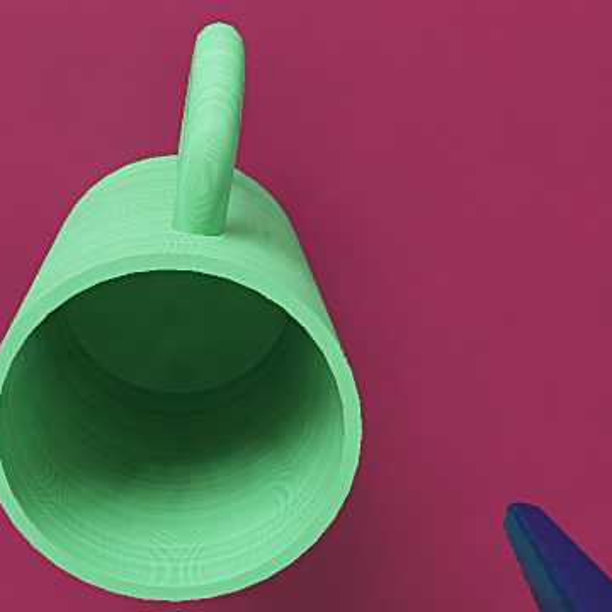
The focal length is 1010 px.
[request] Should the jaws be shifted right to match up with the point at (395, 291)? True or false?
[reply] True.
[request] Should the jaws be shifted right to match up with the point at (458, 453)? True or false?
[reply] True.
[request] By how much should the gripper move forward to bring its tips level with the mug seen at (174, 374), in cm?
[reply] About 14 cm, forward only.
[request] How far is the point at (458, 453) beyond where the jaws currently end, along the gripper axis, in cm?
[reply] The point at (458, 453) is 13 cm ahead.
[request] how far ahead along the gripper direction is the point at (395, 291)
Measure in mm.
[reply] Around 142 mm forward.
